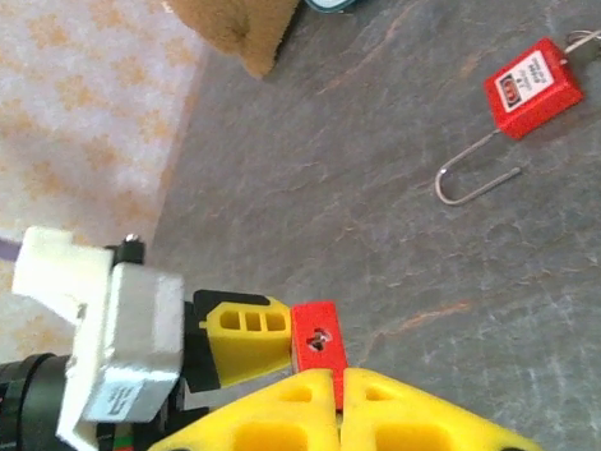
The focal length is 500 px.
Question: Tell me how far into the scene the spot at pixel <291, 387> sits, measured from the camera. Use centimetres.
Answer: approximately 8 centimetres

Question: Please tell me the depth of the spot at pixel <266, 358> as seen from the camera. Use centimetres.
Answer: approximately 26 centimetres

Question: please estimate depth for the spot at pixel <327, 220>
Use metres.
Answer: approximately 0.42 metres

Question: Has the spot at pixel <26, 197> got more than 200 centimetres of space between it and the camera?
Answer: no

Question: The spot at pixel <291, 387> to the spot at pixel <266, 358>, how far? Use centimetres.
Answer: approximately 18 centimetres

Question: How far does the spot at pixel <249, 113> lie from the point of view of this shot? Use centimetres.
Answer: approximately 61 centimetres

